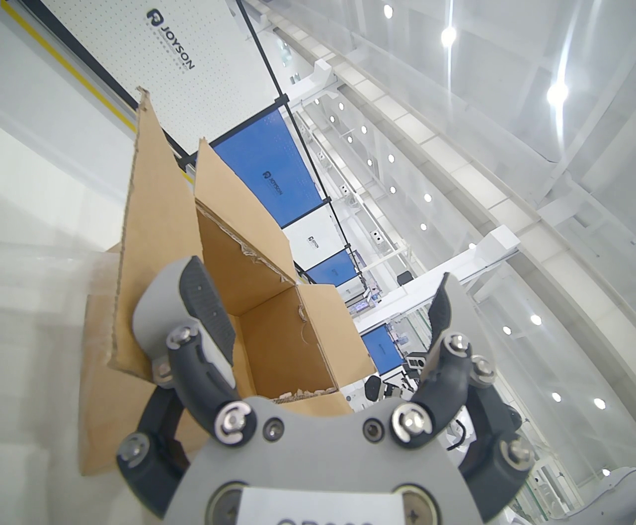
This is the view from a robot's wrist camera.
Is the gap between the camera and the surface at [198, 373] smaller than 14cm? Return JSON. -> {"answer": true}
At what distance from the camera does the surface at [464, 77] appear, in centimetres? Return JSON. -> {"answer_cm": 510.8}
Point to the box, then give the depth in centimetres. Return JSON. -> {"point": [277, 324], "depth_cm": 48.6}
